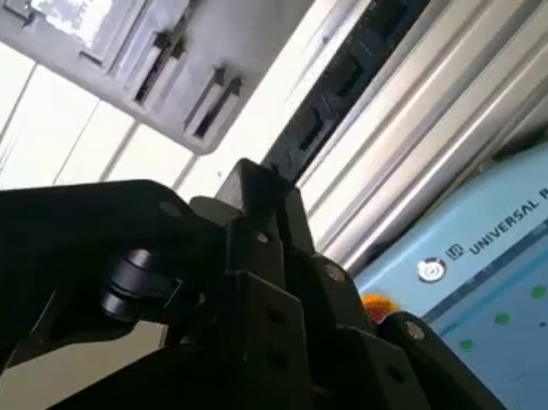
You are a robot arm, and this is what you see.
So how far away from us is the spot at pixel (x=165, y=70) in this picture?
30.3 cm
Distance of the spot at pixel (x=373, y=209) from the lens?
36.9 cm
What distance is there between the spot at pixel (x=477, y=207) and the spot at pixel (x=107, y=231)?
27.7 cm
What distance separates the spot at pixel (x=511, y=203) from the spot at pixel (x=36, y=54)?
27.3 cm
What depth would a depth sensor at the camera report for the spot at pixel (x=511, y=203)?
33.3 cm
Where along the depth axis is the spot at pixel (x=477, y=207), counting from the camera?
33.4 cm
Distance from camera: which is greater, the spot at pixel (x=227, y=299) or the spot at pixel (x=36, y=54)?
the spot at pixel (x=36, y=54)
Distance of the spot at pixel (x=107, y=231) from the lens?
9.6 cm
